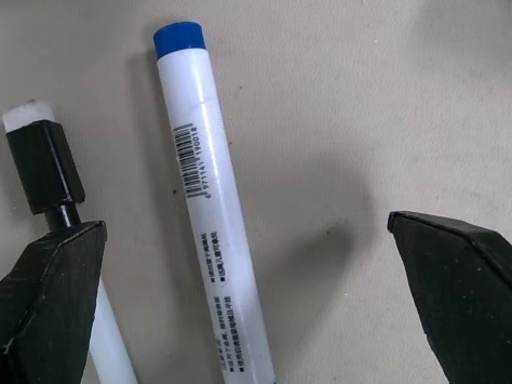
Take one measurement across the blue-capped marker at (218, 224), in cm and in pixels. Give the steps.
True span ~ 1.3 cm
Edge pixels: (193, 230), (243, 219)
Span in pixels = sqrt((243 - 193)**2 + (230 - 219)**2) = 51 px
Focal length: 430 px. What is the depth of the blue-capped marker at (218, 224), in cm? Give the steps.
Distance from the camera = focal length * true span / span in pixels = 430 * 1.3 / 51 = 11.0 cm
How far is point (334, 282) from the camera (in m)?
0.114
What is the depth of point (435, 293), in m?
0.085
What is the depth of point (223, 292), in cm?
10.6
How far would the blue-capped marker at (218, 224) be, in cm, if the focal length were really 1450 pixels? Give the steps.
Distance from the camera = focal length * true span / span in pixels = 1450 * 1.3 / 51 = 37.0 cm
